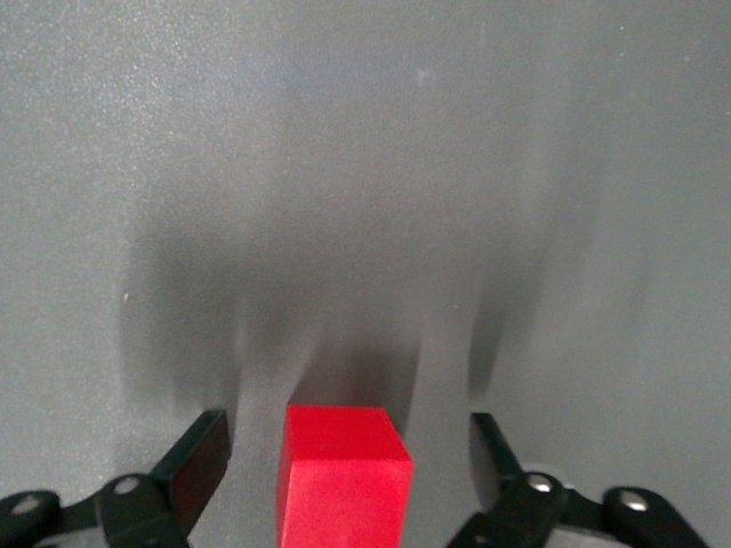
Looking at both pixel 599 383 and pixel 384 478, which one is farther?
pixel 599 383

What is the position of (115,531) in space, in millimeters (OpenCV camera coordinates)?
(-50, 50, 86)

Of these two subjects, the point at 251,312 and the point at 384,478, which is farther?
the point at 251,312

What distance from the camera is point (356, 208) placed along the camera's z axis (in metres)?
0.140

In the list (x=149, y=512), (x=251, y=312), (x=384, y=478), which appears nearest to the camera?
(x=149, y=512)

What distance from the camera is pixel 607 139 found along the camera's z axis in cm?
15.5

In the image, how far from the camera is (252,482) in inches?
5.81

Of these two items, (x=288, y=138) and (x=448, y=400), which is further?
(x=448, y=400)

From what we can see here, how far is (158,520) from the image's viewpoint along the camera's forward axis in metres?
0.087

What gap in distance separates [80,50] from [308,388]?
11.7cm

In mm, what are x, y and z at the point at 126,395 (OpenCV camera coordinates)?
(-74, 37, 134)

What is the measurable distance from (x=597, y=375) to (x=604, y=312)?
25mm

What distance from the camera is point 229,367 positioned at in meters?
0.140

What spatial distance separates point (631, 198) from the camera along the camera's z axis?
16.1 cm

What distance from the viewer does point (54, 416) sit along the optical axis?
13.0cm

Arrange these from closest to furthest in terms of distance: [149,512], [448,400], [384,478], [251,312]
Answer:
[149,512] < [384,478] < [251,312] < [448,400]

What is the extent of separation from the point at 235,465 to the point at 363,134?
11.5cm

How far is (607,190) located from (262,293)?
0.416 feet

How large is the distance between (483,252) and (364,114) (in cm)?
6.1

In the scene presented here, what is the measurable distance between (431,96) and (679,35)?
0.313 ft

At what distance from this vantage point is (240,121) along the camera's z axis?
0.422 ft

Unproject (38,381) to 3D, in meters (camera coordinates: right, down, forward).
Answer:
(-0.096, 0.031, 0.128)

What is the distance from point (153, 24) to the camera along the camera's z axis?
0.120 meters
